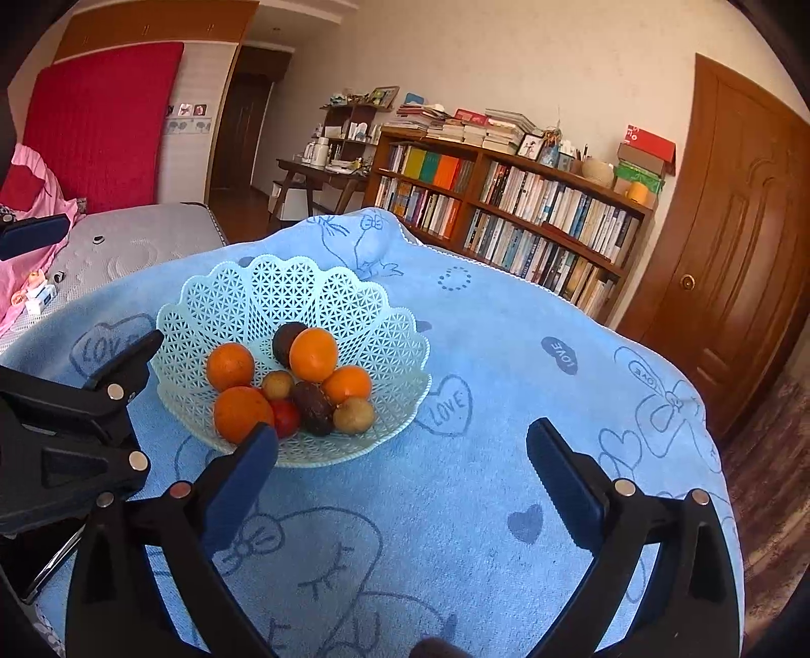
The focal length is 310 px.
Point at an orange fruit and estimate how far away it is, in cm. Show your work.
Position in the image: (313, 350)
Edges: (309, 381), (318, 328)
Span in pixels = sqrt((318 - 309)^2 + (381 - 328)^2) = 54 px
Physical span: about 4.0 cm
Distance from the camera = focal length * physical span / span in pixels = 310 * 4.0 / 54 = 23.0 cm
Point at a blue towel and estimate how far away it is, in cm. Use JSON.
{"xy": [437, 533], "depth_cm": 17.2}
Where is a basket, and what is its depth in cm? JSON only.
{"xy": [234, 304], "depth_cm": 25.9}
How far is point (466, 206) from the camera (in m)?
1.416
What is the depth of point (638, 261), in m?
0.965
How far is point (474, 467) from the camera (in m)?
0.225
